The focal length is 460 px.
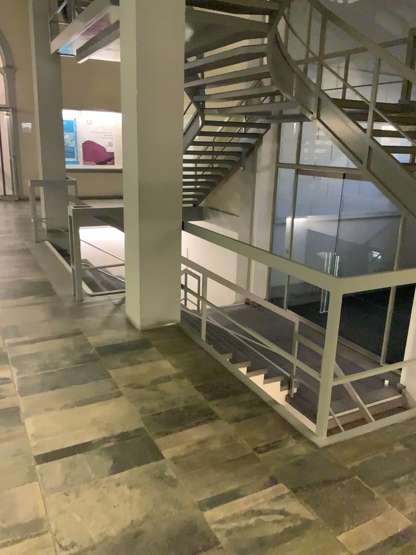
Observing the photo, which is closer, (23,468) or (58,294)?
(23,468)

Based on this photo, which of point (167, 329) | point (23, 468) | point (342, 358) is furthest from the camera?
point (167, 329)

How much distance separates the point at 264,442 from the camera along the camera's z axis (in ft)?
7.91

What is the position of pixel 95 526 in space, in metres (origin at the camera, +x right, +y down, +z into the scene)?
(-0.45, 1.03, 1.86)

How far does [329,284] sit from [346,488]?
95 cm

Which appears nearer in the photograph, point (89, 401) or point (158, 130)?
point (89, 401)

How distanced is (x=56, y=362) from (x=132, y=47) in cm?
226

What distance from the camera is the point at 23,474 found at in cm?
212

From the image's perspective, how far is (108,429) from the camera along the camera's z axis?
2475 millimetres

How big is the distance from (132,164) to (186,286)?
42.5 inches

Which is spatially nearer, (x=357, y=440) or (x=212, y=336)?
(x=357, y=440)

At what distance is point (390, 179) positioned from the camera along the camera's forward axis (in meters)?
4.55

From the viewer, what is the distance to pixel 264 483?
211cm

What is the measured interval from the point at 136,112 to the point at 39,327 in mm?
1881

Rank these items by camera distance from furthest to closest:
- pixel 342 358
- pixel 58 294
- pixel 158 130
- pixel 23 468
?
1. pixel 58 294
2. pixel 158 130
3. pixel 342 358
4. pixel 23 468

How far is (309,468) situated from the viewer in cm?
222

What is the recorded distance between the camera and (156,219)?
3.62 m

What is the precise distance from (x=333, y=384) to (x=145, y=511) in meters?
1.15

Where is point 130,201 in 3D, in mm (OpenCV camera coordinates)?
(-591, -534, 3531)

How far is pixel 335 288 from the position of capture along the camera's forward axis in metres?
2.32

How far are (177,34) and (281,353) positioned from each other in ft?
7.86

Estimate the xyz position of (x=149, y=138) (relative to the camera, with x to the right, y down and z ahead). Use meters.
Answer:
(-0.43, -0.99, 3.46)

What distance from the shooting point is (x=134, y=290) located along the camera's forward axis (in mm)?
3721
